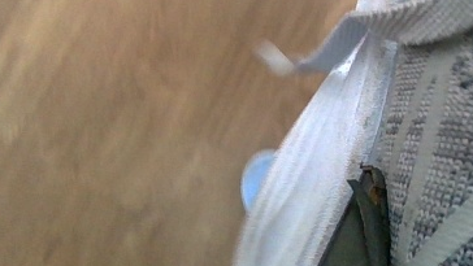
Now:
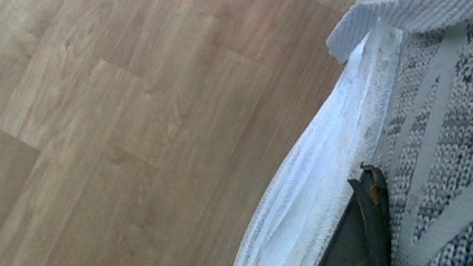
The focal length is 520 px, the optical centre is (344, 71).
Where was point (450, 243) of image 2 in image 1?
on the gripper
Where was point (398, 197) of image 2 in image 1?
on the gripper
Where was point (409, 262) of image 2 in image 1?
on the gripper
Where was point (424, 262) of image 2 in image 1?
on the gripper
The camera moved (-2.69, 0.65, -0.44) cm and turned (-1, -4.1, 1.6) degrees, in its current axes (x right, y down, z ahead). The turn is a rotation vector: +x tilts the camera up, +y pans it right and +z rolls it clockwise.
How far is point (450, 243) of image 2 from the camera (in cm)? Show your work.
Same point in image 1: it moves with the camera, so can't triangulate
Depth ≈ 6.7 cm
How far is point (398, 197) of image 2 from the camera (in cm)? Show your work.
Same point in image 1: it moves with the camera, so can't triangulate
Depth ≈ 7.8 cm
